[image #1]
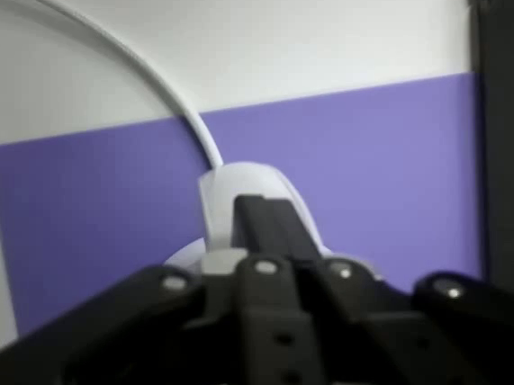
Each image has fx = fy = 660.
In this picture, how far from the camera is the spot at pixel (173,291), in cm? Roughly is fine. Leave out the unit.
12

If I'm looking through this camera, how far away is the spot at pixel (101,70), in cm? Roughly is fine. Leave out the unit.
33

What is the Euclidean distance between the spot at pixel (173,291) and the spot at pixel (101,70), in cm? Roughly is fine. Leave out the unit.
23

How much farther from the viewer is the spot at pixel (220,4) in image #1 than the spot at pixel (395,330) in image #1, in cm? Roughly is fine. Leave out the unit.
22

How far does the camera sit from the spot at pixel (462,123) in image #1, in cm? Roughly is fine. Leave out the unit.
36

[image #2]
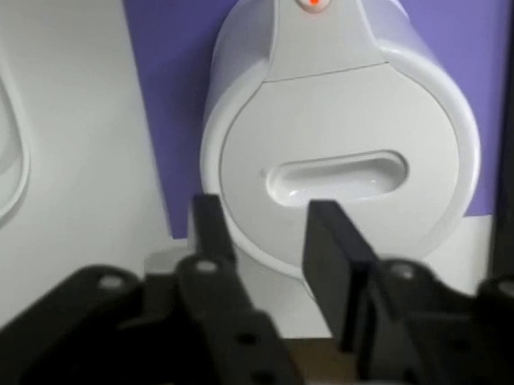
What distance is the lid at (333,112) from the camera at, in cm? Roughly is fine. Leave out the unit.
28

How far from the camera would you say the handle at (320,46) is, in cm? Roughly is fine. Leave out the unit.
27

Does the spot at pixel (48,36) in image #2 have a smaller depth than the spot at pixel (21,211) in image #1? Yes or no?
no

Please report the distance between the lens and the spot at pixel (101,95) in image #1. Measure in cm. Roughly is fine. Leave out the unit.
33

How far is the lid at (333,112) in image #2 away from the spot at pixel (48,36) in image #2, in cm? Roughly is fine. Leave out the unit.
27

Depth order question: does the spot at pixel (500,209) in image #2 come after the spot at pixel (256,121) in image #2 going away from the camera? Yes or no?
yes

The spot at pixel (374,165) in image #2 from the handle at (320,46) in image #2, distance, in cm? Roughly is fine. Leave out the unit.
6

